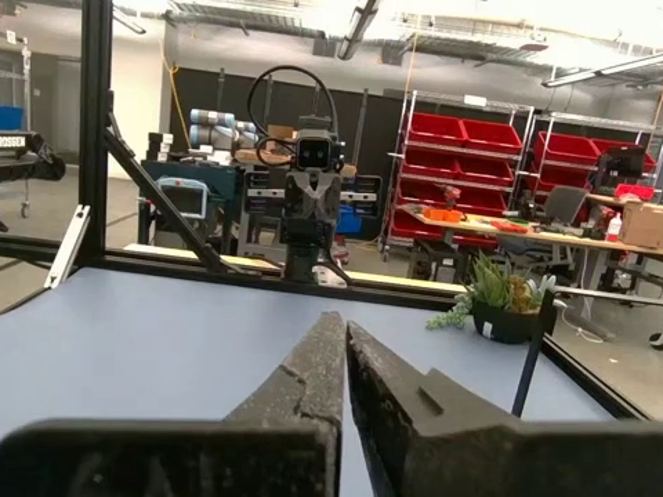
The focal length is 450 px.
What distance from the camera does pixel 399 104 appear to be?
412.2 centimetres

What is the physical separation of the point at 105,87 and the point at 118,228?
3.010 meters

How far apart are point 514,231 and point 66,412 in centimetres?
300.9

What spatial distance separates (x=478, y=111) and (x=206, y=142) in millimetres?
2441

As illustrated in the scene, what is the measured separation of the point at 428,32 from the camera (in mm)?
4484

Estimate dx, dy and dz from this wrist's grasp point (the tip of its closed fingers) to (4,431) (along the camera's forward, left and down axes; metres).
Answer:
(0.223, 0.261, 0.127)

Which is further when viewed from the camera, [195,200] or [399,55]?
[399,55]

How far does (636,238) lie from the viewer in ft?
9.949

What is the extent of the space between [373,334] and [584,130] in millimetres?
4558

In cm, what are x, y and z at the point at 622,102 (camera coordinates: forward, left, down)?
(480.4, -294.3, -148.2)

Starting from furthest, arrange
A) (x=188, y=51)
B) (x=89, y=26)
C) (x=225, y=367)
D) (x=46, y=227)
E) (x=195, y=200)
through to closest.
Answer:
1. (x=188, y=51)
2. (x=46, y=227)
3. (x=195, y=200)
4. (x=89, y=26)
5. (x=225, y=367)

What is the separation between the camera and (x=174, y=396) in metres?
0.418

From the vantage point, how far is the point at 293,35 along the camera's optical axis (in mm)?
4487

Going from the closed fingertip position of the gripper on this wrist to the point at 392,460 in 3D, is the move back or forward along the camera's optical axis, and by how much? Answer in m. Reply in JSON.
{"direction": "back", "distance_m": 0.040}

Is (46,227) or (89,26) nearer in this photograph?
(89,26)

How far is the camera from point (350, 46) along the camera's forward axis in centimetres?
447.3

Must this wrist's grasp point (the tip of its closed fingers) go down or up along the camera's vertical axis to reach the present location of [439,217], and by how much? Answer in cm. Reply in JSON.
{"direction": "up", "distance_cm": 22.3}

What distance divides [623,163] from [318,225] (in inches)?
150.04

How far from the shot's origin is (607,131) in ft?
14.314

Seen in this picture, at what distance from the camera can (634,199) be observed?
3.322 meters

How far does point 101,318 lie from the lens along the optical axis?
0.557 metres

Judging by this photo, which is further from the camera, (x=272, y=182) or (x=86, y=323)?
(x=272, y=182)

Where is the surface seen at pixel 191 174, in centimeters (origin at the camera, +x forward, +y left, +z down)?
(267.5, 85.8, -45.1)

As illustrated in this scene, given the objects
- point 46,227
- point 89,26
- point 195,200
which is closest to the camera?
point 89,26

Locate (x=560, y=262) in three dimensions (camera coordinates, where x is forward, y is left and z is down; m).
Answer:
(3.714, -1.806, 0.117)

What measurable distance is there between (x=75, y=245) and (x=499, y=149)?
11.811 ft

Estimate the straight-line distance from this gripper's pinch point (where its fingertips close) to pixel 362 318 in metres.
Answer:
0.594
